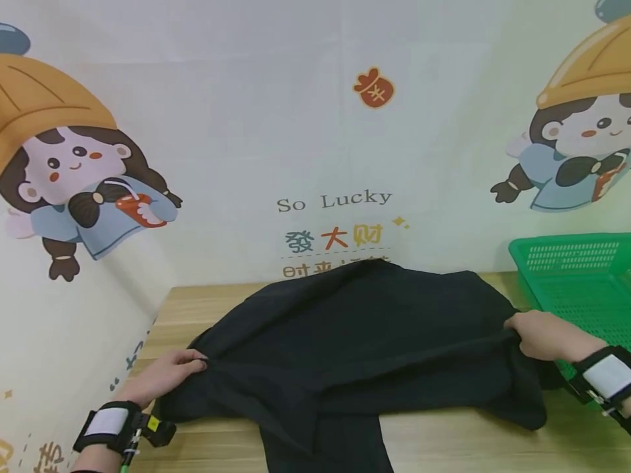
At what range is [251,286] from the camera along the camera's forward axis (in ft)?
2.65

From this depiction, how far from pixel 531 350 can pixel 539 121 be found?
382 mm

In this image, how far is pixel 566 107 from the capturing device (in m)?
0.48

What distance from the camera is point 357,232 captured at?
70.0 cm

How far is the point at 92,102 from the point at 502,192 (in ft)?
2.22

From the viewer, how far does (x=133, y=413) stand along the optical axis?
0.46 meters

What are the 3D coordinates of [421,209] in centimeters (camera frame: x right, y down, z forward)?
(20.5, -5.8, 63.8)

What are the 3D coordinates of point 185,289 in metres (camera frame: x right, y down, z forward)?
(-0.291, 0.135, 0.797)

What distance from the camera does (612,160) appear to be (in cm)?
52.3

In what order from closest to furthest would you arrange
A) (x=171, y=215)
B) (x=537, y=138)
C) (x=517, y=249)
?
(x=537, y=138)
(x=517, y=249)
(x=171, y=215)

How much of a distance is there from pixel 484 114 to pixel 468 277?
0.36m

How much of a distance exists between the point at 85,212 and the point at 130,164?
0.383 ft

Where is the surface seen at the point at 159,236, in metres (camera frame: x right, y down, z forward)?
(-0.310, 0.001, 0.707)

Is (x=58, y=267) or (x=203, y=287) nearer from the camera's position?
(x=58, y=267)

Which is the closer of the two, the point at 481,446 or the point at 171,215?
the point at 481,446

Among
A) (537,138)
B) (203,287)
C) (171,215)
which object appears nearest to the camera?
(537,138)

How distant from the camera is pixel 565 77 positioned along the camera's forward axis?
1.497 feet

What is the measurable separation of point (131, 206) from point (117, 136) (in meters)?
0.15

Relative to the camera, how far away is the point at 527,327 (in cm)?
44.7

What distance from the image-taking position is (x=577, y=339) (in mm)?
386

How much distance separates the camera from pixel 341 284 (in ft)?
2.30

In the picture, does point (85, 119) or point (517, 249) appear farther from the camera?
point (517, 249)

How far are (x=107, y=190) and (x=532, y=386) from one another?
76.9 cm
